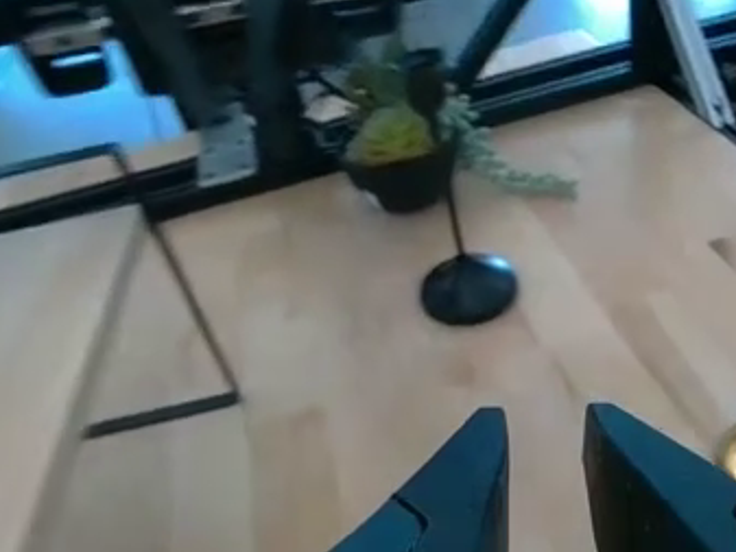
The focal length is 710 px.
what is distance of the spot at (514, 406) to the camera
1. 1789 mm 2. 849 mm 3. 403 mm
3
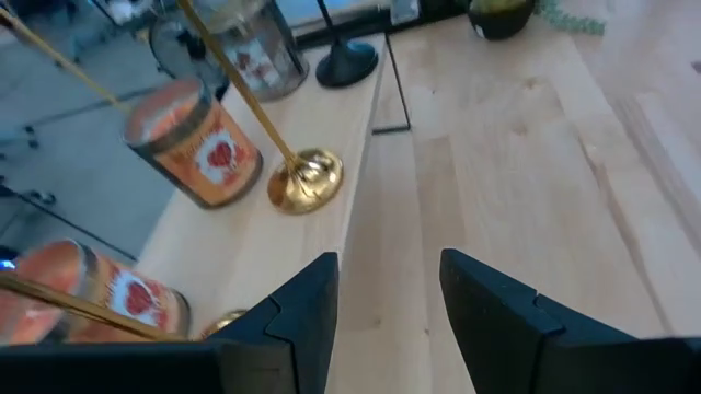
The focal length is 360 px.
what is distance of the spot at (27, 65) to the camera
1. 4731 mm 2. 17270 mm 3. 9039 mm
1
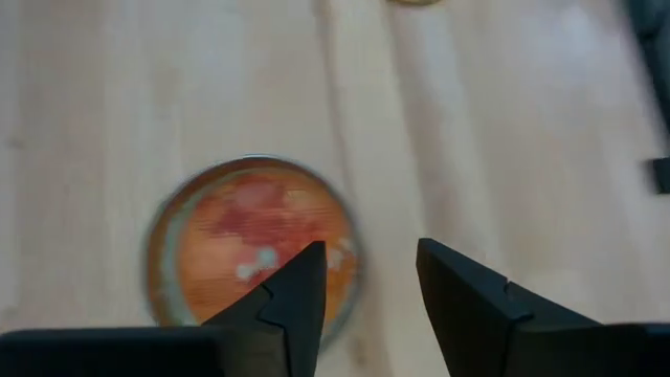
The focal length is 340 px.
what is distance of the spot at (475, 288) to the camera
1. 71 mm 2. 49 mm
1
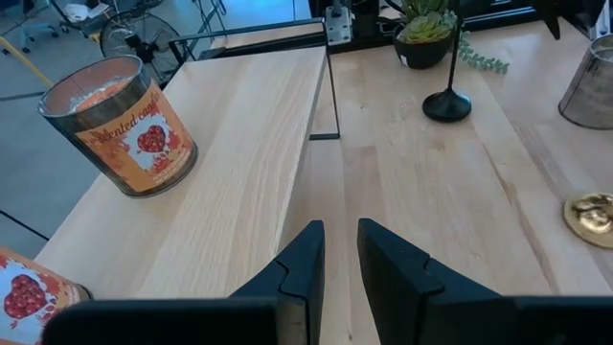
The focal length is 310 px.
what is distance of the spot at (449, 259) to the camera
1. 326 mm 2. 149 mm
1
